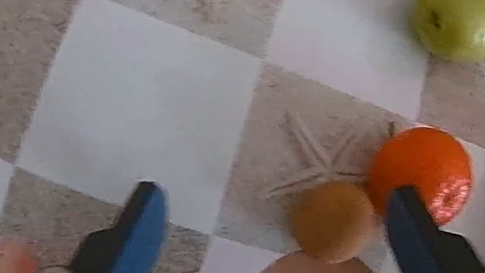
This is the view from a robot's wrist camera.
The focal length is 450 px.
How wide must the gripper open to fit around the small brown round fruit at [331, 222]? My estimate is 2.6 centimeters.
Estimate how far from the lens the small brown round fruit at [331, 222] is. Its depth is about 13.0 centimeters.
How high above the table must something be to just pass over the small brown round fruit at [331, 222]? Its top is 2.1 centimeters up.
